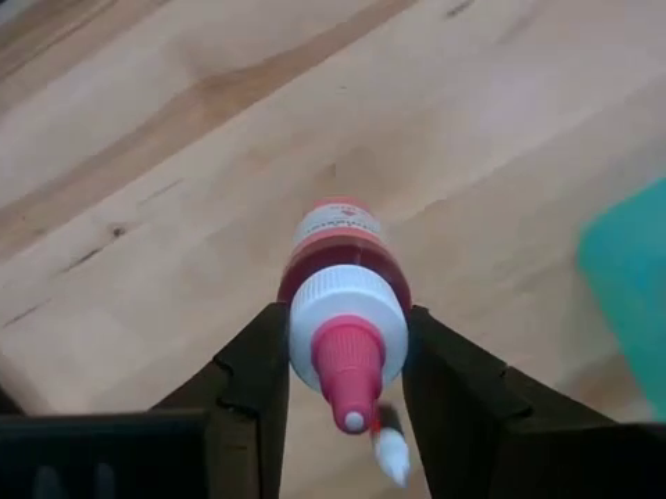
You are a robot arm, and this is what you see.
How much further from the camera does the surface at (6, 381) appear to be than the red food coloring bottle at (342, 270) (meters)? Answer: 0.156 m
depth of the surface at (206, 45)
[meters] Answer: 0.206 m
camera to the surface at (475, 49) distance pls
[meters] Answer: 0.213 m
what's the real distance the red food coloring bottle at (342, 270) to the surface at (408, 316)
[meters] Answer: 0.018 m
Relative to the camera, is the surface at (408, 316) nearer than the surface at (297, 76)? (Y/N) Answer: Y
